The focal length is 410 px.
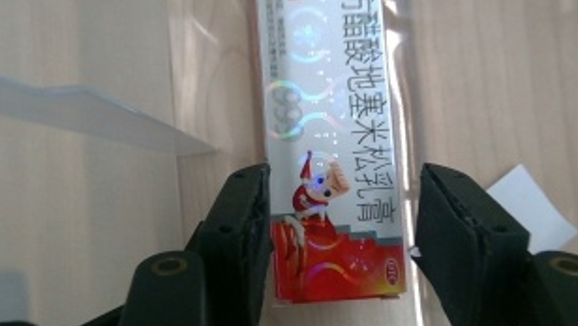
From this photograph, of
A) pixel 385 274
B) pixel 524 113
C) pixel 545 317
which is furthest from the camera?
pixel 524 113

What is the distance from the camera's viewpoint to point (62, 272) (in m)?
0.155

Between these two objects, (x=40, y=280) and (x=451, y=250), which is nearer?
(x=451, y=250)

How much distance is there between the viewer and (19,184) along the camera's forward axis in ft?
0.517

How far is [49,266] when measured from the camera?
0.155m

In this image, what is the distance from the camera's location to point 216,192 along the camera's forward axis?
153mm

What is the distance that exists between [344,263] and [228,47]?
90 mm

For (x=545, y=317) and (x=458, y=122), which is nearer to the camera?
(x=545, y=317)

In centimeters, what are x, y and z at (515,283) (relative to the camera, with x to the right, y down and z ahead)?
(4.0, 2.1, 7.0)

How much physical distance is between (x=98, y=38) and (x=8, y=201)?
0.230 ft

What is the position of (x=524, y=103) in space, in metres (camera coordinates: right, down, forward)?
(0.088, -0.022, 0.148)

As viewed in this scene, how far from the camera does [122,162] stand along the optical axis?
156mm

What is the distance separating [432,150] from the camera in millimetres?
148

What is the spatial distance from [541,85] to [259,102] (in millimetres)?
106

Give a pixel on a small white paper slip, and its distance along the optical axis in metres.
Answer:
[528,203], 0.143 metres

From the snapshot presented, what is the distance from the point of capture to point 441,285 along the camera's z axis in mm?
86

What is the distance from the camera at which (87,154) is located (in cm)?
15.6

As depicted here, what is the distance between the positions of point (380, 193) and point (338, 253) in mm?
22
